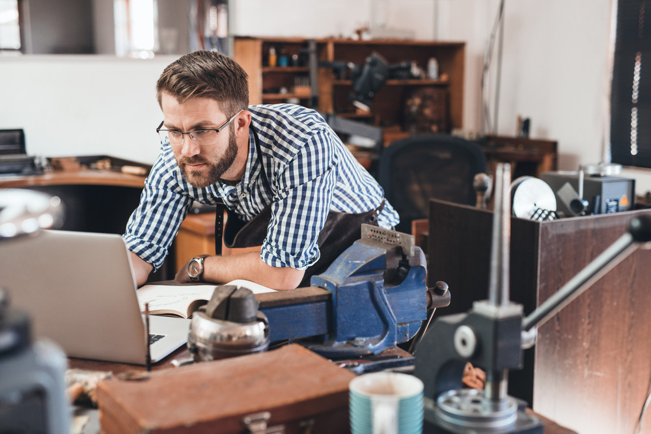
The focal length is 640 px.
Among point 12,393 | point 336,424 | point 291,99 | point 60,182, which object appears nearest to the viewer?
point 12,393

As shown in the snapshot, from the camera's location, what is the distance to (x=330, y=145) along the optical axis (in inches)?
69.4

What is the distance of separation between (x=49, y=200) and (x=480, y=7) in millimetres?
5077

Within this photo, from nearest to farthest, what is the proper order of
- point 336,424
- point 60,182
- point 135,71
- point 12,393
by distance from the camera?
point 12,393 → point 336,424 → point 60,182 → point 135,71

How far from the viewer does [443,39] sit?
5.21 m

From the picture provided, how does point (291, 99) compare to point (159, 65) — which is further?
point (291, 99)

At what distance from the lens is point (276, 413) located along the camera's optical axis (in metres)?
0.80

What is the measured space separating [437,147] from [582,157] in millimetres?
1543

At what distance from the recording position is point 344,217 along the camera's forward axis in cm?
192

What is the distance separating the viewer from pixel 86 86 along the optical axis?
3762 mm

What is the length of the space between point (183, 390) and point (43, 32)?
654 centimetres

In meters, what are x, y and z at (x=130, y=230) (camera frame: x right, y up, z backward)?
(-0.56, -0.04, -1.83)

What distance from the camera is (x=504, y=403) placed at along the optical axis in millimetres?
836

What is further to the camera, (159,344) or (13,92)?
(13,92)

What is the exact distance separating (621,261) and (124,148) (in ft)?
9.48

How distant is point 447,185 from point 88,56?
2.20 meters

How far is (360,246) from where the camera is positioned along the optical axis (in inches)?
48.0

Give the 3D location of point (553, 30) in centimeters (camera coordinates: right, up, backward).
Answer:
(161, 132, -453)

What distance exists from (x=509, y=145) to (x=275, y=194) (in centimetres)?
337

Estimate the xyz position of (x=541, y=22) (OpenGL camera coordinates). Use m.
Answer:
(1.56, 1.40, -4.62)

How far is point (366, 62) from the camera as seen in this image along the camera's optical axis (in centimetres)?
419

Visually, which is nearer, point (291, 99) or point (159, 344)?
point (159, 344)

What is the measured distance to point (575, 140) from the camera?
14.4 ft
